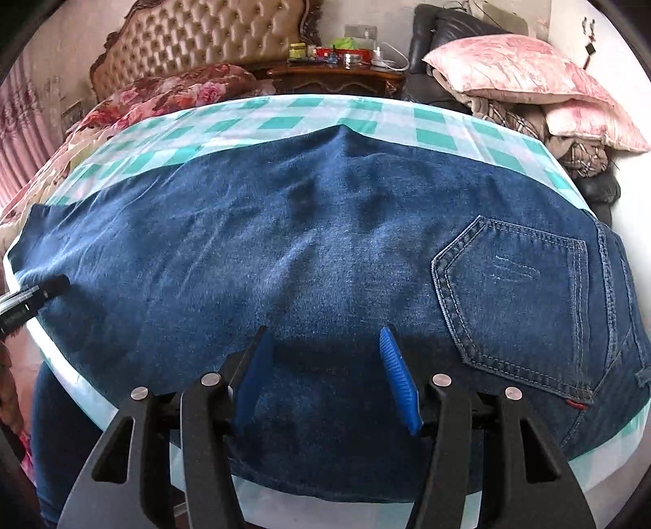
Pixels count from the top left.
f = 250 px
I'd like to know which is nearer the camera: the spot at pixel x=280, y=460 or the spot at pixel x=493, y=315. Answer: The spot at pixel x=280, y=460.
Depth estimate for the spot at pixel x=323, y=431, please. Answer: Approx. 95 millimeters.
Is distance camera to the spot at pixel x=425, y=356 smaller than 240 millimeters? Answer: Yes.
Based on this photo, what's the distance between the spot at pixel x=323, y=431 and the spot at pixel x=425, y=356? Answer: Approx. 60 millimeters.
Depth estimate for the spot at pixel x=194, y=140, please. Answer: Approx. 321 millimeters.
